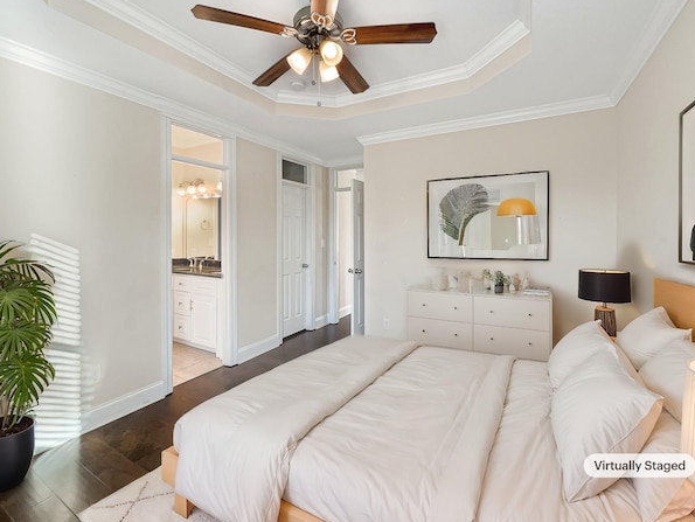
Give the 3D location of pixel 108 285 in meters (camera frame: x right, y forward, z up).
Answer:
(-1.81, 2.64, -0.19)

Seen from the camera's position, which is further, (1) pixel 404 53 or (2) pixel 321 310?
(2) pixel 321 310

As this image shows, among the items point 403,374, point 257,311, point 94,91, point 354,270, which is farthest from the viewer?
point 354,270

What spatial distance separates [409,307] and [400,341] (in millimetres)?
909

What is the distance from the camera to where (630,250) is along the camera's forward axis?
8.82 ft

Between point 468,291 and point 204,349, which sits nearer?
point 468,291

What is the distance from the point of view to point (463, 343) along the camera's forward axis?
10.7 ft

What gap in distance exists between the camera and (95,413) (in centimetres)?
254

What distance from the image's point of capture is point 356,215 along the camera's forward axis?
195 inches

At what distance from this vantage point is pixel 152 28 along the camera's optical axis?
2.23 meters

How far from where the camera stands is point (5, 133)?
2.12m

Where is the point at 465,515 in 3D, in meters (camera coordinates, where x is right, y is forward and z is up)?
(0.34, 1.01, -0.74)

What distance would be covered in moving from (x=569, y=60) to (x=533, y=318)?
1919 millimetres

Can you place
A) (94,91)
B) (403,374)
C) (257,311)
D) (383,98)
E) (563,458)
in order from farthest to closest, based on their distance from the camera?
(257,311)
(383,98)
(94,91)
(403,374)
(563,458)

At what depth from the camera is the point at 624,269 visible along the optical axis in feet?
9.32

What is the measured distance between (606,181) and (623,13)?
151 cm

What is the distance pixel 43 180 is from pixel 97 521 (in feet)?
6.72

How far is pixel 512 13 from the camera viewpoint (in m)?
2.15

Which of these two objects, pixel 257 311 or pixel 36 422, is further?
pixel 257 311

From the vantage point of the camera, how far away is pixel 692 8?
1671 millimetres

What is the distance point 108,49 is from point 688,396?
3147 mm

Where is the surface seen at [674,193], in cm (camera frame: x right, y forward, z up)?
(175, 190, 36)

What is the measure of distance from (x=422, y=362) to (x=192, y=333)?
10.2ft
